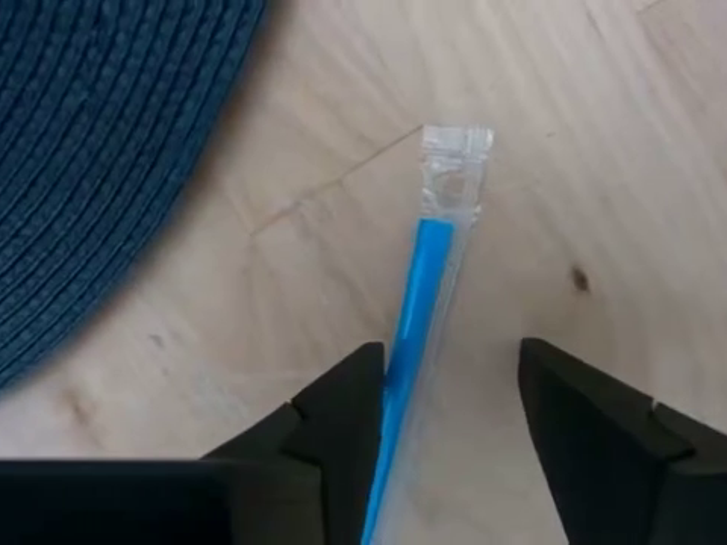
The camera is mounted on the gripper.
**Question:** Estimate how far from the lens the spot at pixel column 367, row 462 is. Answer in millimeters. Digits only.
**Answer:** 83

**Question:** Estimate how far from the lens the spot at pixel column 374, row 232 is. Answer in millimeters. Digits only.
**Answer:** 103

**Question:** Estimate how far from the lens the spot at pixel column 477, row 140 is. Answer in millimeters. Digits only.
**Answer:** 95

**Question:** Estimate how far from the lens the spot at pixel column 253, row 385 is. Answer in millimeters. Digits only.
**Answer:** 115

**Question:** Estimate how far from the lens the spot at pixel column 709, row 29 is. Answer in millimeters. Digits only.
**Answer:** 82

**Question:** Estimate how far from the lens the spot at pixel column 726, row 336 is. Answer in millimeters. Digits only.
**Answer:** 90

